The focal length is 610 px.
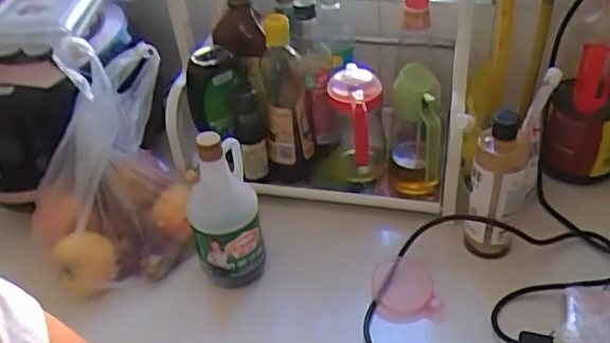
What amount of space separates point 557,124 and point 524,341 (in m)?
0.320

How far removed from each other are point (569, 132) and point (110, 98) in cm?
62.8

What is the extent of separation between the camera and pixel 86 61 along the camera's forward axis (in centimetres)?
80.6

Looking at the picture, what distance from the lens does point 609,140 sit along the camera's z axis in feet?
2.823

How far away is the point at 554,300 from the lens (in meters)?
0.745

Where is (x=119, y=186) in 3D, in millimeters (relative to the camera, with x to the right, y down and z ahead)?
(-253, 21, 827)

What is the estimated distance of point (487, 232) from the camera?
2.565ft

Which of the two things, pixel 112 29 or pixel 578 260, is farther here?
pixel 112 29

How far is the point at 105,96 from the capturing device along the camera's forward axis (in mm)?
779

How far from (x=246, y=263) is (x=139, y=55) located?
304 millimetres

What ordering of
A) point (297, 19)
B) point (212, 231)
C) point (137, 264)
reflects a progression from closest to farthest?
point (212, 231) < point (137, 264) < point (297, 19)

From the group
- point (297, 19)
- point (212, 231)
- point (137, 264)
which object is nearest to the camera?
point (212, 231)

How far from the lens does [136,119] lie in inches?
31.64

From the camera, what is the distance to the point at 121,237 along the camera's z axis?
2.668ft

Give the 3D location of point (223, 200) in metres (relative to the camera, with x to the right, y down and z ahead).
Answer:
(-0.097, 0.035, 0.729)

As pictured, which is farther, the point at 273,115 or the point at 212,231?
the point at 273,115

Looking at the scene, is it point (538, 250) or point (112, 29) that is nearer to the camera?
point (538, 250)

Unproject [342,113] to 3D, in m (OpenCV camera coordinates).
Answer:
(0.055, -0.084, 0.887)

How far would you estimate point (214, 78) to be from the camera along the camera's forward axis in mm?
866

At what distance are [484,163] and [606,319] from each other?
211mm

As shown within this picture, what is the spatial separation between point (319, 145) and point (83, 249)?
0.385m

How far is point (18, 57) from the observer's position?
0.889 meters

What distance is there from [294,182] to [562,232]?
37.3 centimetres
